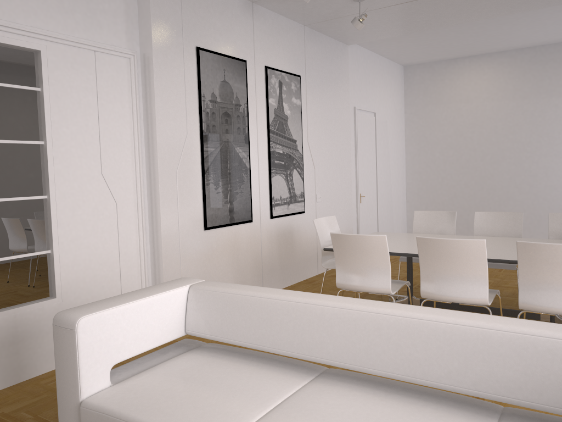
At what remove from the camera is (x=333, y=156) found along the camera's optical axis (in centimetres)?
707

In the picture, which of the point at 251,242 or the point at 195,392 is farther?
the point at 251,242

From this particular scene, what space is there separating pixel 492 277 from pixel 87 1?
5.46 meters

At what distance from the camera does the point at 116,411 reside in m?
1.90

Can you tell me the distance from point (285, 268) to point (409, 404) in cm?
420

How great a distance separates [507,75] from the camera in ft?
29.3

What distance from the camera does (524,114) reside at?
29.0 feet

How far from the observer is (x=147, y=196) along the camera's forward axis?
4399 mm

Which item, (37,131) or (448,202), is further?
(448,202)

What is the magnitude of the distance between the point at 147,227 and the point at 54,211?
2.98ft

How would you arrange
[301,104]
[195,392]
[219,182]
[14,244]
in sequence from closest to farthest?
[195,392] < [14,244] < [219,182] < [301,104]

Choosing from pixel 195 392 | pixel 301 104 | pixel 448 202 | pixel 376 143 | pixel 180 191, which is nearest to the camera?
pixel 195 392

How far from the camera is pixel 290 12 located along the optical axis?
584 centimetres

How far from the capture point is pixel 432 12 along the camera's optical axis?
6.02 meters

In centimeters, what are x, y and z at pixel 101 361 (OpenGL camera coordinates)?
(-78, -69, -211)

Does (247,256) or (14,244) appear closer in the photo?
(14,244)

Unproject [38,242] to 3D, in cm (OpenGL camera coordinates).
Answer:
(-180, -31, -360)

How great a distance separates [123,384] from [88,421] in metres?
0.20

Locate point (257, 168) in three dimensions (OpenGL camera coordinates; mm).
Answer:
(-265, 367, -5524)

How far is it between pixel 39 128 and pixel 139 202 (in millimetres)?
1042

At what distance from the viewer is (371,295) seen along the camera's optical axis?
216 inches

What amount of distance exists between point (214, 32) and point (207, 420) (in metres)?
4.01

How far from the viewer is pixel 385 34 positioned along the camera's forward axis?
6909 millimetres
